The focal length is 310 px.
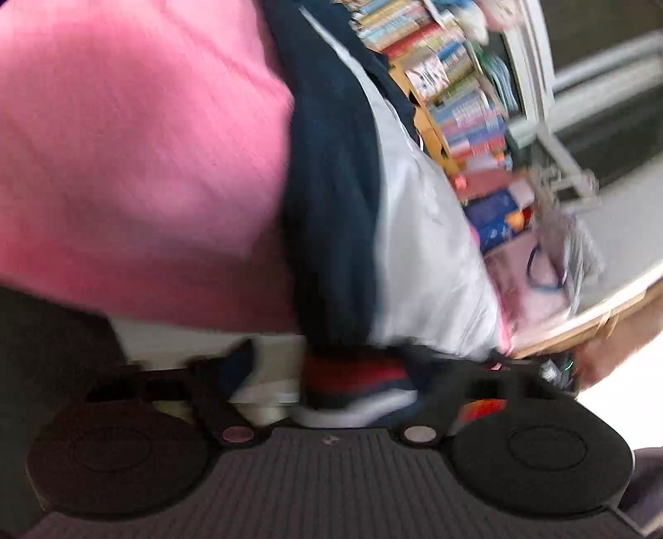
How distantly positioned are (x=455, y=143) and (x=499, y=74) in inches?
11.11

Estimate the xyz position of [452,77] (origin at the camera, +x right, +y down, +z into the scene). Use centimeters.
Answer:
(33.5, -53.3, 69.4)

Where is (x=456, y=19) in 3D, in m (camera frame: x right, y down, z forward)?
(0.306, -0.614, 0.529)

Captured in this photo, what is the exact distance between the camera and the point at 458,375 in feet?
0.279

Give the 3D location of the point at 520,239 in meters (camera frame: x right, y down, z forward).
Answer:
(0.541, -0.083, 0.768)

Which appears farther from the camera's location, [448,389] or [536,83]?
[536,83]

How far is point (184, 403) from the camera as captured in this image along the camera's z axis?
0.237ft

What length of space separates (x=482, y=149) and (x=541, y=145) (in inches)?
14.64

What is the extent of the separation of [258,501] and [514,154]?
1178mm

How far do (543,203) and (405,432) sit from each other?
1.034 meters

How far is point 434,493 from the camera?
4.1 centimetres

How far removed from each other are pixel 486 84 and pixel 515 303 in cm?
63.4

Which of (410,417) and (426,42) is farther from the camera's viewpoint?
(426,42)

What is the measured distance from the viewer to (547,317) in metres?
0.680

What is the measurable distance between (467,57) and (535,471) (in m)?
0.915

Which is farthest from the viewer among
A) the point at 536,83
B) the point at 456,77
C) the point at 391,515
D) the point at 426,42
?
the point at 536,83

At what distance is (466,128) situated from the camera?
83.6 centimetres

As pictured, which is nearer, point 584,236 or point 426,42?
point 426,42

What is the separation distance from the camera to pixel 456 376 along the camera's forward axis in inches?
3.33

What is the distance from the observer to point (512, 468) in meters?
0.043

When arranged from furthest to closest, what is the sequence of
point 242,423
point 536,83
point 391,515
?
point 536,83
point 242,423
point 391,515

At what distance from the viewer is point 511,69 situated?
783 mm

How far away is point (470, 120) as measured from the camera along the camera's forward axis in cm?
80.6
